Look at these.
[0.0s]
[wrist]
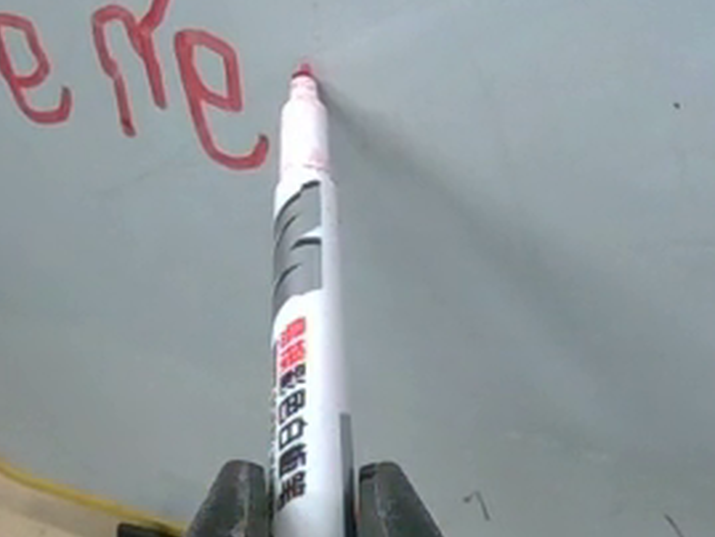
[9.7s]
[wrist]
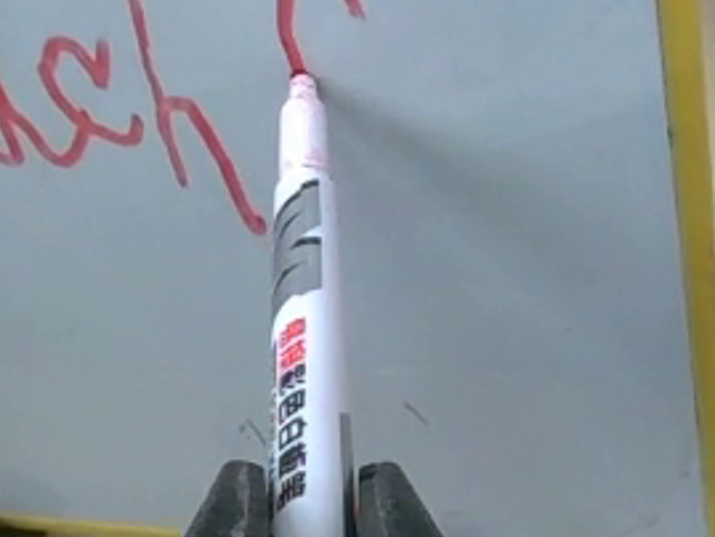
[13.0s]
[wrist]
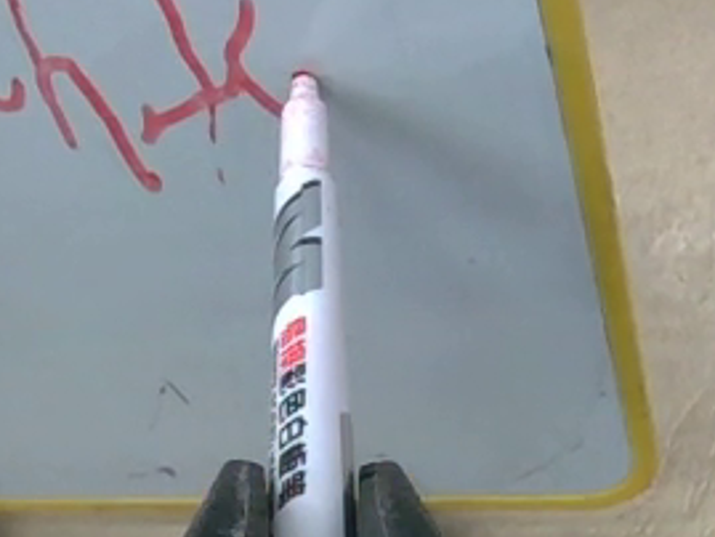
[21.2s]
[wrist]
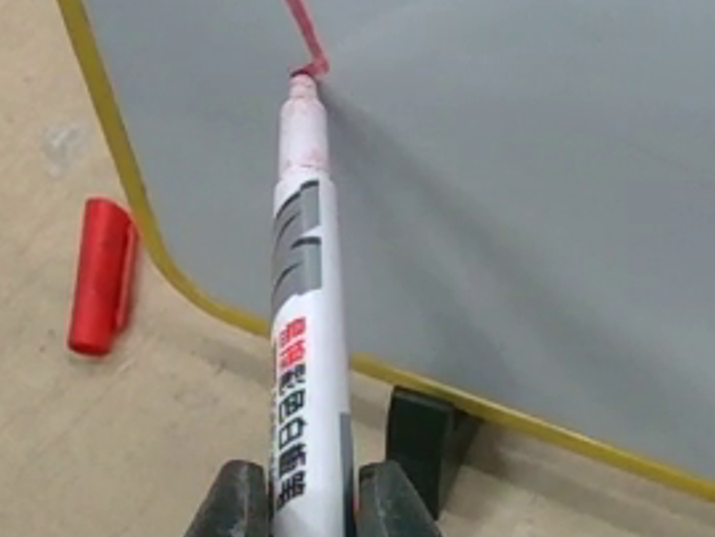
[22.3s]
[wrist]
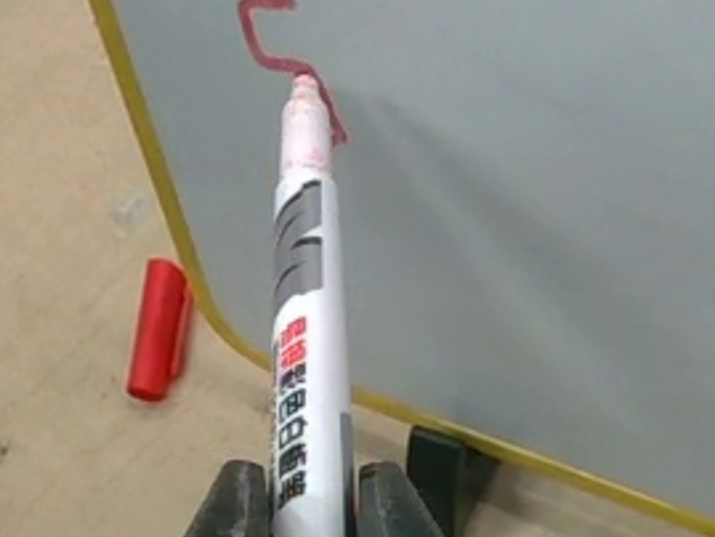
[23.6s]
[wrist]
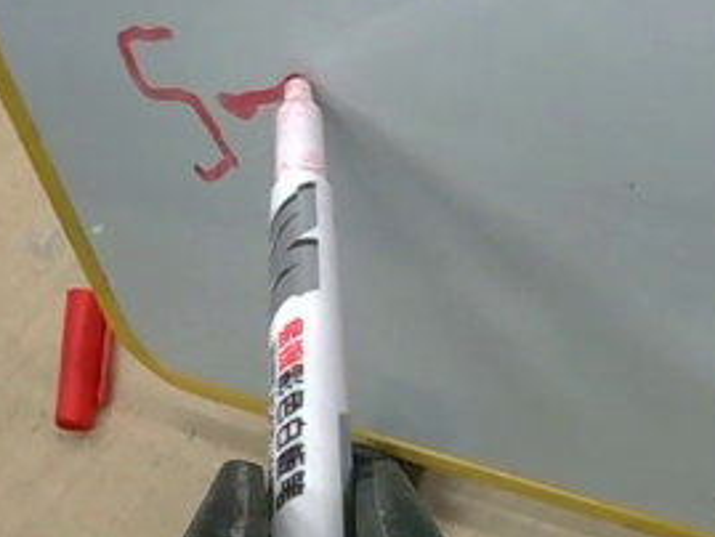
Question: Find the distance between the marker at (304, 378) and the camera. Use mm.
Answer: 148 mm

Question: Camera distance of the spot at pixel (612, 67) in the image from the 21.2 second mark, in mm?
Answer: 169 mm

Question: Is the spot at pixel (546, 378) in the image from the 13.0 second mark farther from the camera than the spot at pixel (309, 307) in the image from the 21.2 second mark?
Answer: yes

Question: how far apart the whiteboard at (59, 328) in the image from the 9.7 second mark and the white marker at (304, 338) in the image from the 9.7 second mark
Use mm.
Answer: 138 mm

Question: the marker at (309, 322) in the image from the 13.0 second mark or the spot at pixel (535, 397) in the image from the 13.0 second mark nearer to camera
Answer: the marker at (309, 322) in the image from the 13.0 second mark

